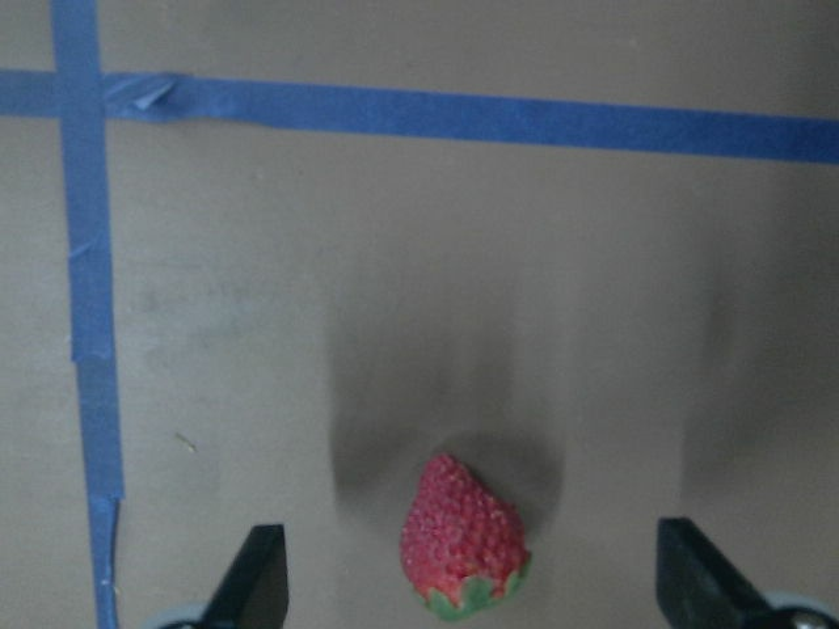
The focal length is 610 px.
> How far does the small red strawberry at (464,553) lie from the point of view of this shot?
14 cm
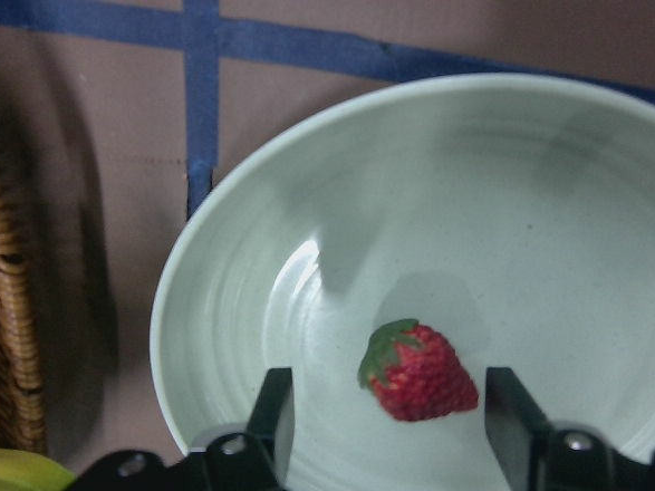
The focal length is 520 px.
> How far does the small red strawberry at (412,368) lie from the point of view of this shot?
17 cm
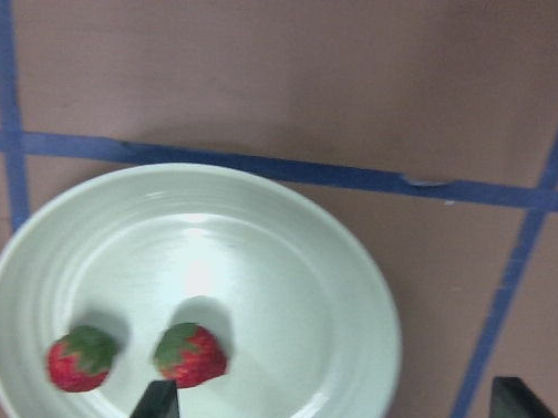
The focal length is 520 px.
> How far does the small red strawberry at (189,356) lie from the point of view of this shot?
24 cm
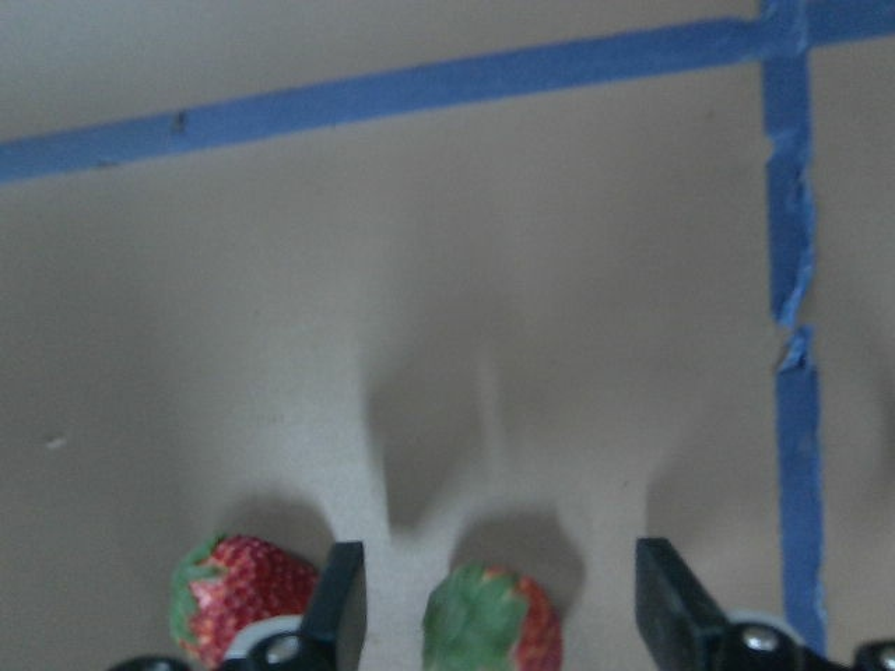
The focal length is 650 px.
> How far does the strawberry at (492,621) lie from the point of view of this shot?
14 cm
